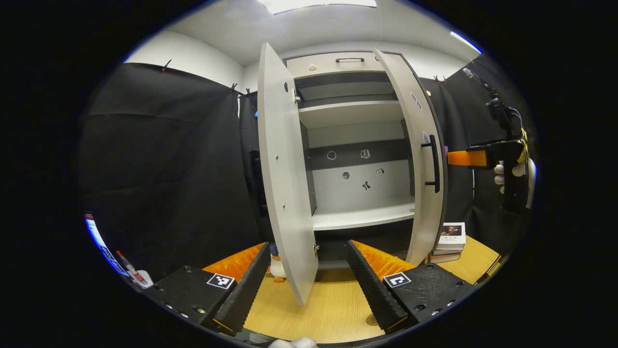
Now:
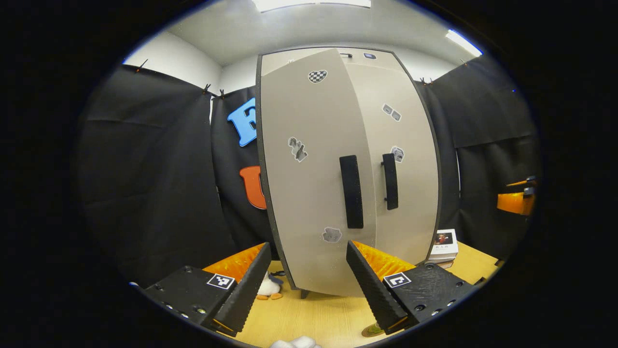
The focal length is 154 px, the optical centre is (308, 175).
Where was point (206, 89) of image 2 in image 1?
[233, 88]
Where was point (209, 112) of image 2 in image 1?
[237, 109]
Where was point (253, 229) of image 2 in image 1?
hidden
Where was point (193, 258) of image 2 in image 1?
[218, 244]
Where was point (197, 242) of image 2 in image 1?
[222, 226]
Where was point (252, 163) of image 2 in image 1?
hidden
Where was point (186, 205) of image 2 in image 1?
[215, 192]
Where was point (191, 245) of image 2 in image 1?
[216, 229]
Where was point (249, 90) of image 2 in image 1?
hidden
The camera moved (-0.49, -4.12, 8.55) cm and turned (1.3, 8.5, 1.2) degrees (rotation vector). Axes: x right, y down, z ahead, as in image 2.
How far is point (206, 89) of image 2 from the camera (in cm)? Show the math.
Match in image 1: (233, 88)
Lens distortion: too large to triangulate
Estimated depth: about 78.8 cm
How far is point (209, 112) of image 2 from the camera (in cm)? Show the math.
Match in image 1: (237, 109)
Lens distortion: too large to triangulate
Estimated depth: about 87.2 cm
